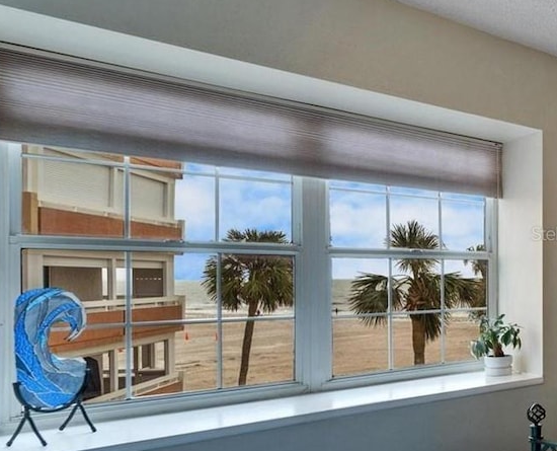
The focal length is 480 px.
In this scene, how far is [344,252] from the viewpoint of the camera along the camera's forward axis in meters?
2.37

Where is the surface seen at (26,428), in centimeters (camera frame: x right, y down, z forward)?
(-88, 71, 170)

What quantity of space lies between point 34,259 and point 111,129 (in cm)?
55

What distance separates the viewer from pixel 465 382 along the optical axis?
8.00 ft

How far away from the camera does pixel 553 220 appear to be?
8.59 ft

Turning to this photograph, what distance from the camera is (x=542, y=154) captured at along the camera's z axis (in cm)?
260

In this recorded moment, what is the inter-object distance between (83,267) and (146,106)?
0.66m

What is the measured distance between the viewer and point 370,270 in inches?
97.1

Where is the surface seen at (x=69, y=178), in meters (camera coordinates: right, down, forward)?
(-0.79, -0.18, 1.85)

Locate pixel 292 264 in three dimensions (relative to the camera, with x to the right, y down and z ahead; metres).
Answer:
(0.06, 0.18, 2.24)

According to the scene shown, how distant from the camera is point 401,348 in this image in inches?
98.7

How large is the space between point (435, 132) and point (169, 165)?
1.42 meters

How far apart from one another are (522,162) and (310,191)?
130 centimetres

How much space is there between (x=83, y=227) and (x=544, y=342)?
2.35m

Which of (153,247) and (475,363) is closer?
(153,247)

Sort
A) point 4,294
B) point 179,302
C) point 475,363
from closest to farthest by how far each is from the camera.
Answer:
point 4,294
point 179,302
point 475,363

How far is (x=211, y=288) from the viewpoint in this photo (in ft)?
6.82

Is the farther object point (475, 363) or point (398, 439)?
point (475, 363)

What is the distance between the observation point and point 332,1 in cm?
201

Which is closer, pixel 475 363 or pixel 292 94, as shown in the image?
pixel 292 94

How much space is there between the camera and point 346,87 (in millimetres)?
2049

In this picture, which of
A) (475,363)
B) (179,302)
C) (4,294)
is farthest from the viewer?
(475,363)

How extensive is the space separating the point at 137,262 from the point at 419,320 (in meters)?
1.50
